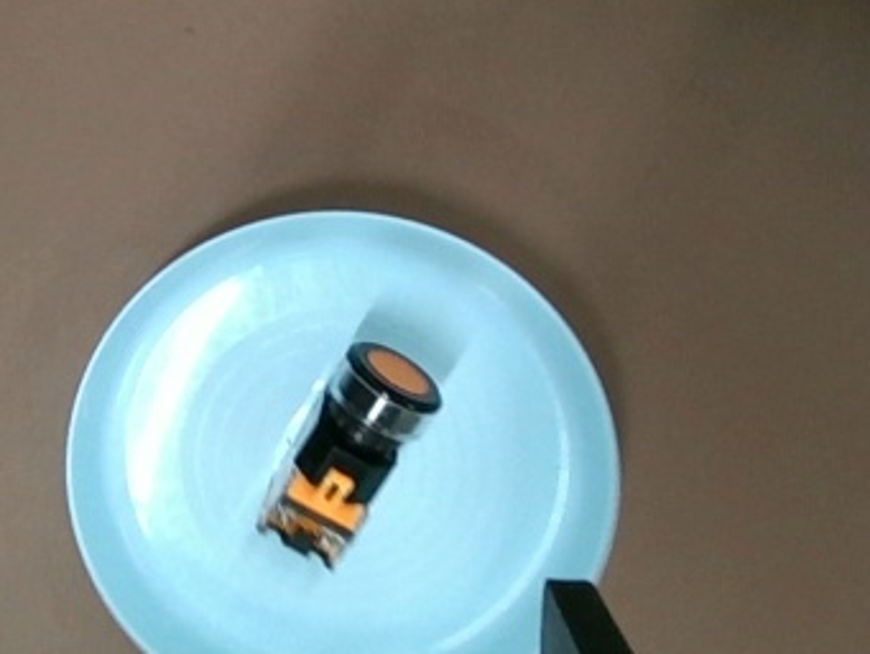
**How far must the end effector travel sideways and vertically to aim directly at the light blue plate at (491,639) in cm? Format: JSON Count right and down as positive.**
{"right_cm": 7.3, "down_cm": 8.7}

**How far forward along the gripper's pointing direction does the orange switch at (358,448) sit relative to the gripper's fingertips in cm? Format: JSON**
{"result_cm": 14.4}

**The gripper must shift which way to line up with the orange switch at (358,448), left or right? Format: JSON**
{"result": "right"}

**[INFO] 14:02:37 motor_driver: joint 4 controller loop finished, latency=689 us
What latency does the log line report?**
The log line reports a latency of 689 us.

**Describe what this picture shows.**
A black push-button switch with an orange top and a silver ring lies on a light blue plate on a brown surface, with a dark piece poking in at the bottom edge.

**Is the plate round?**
Yes, it's round.

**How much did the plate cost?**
Can't tell from the photo.

